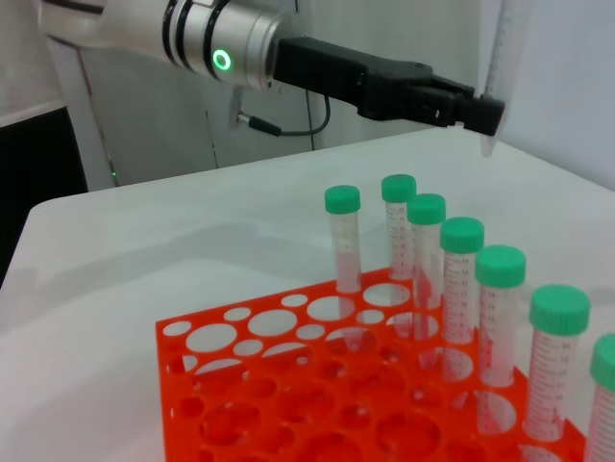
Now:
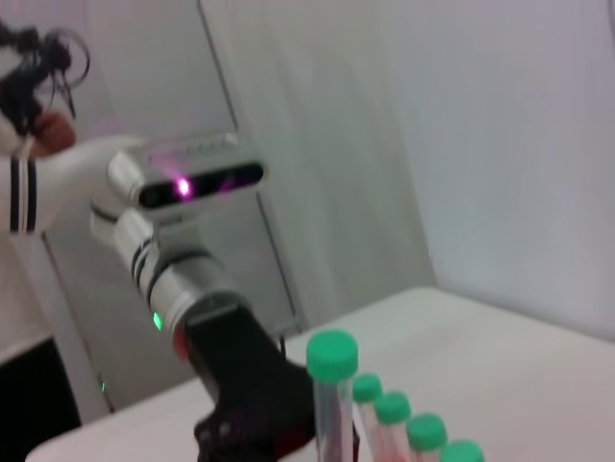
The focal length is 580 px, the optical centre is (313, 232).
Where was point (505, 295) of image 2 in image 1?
[550, 145]
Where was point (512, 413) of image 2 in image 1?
[532, 254]
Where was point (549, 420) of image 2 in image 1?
[570, 267]
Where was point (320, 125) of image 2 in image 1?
out of view
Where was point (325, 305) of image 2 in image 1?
[345, 136]
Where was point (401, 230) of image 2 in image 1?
[447, 64]
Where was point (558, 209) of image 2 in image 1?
out of view
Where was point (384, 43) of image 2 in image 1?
out of view
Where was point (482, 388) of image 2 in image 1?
[505, 227]
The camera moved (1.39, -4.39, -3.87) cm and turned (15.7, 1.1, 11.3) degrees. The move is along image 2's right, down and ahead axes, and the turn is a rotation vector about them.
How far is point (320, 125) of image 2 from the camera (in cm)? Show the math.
In image 1: out of view, so can't triangulate
Estimated depth ~ 142.3 cm
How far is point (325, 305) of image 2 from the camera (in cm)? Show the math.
In image 1: (345, 136)
Lens distortion: small
Corrected for the turn = (345, 136) rotated by (-15.7, -1.1, -11.3) degrees = (330, 292)
Shift in y = 292 - 305 = -13 px
Pixels from centre = 292 - 232 = 60 px
Depth = (focal length * move down - pixels from centre * move ahead) / shift = (580 * (-4.39) - 60 * (-3.87)) / (-13) = (-2546.2 - (-232.2)) / (-13) = -2314 / (-13) = 178.0 cm
